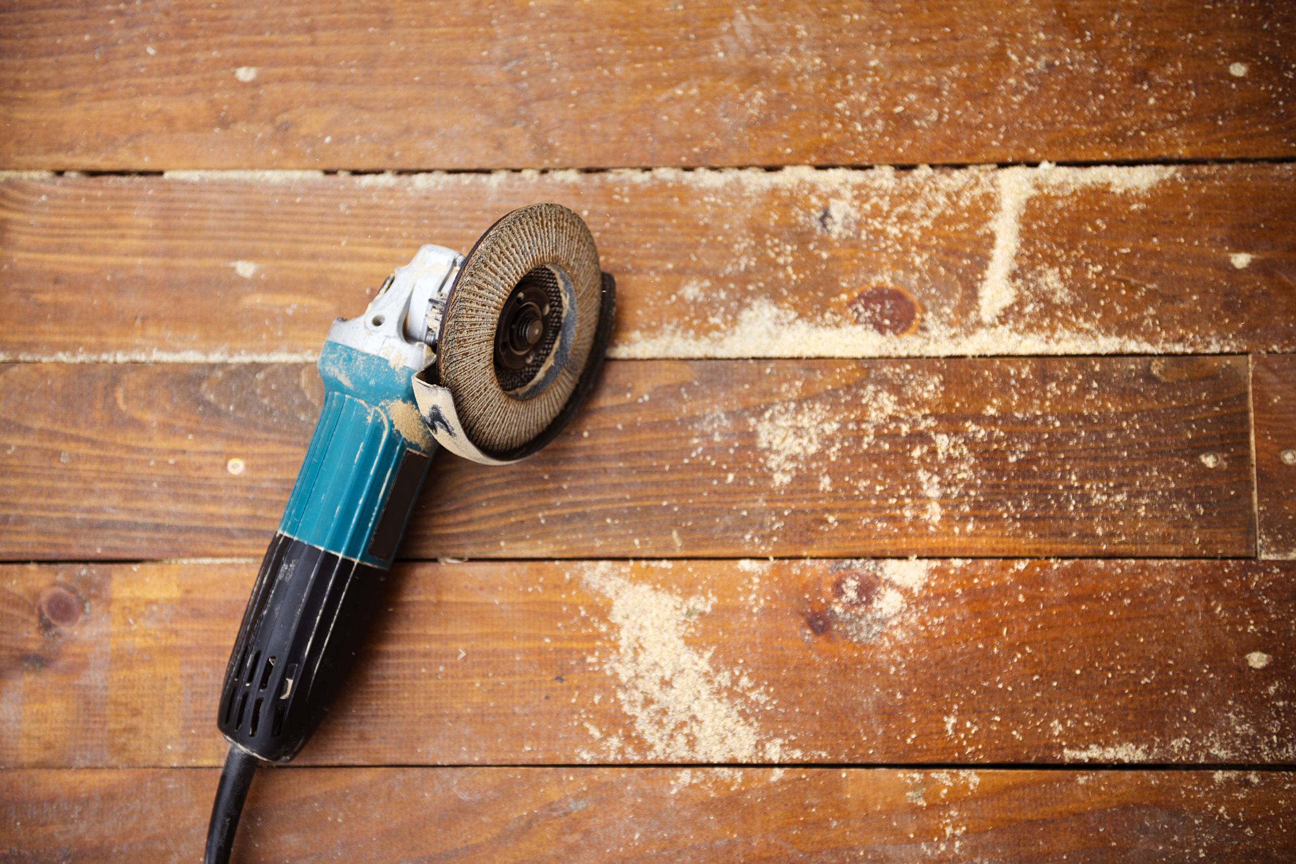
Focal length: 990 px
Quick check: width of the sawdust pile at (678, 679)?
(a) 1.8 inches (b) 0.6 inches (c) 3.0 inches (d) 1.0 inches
c

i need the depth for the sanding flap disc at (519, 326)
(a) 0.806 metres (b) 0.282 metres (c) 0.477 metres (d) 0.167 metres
c

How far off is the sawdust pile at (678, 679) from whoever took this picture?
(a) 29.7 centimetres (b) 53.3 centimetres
b

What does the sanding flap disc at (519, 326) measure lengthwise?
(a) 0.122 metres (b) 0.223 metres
a

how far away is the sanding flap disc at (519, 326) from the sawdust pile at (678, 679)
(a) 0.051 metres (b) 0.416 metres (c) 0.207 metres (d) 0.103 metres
c

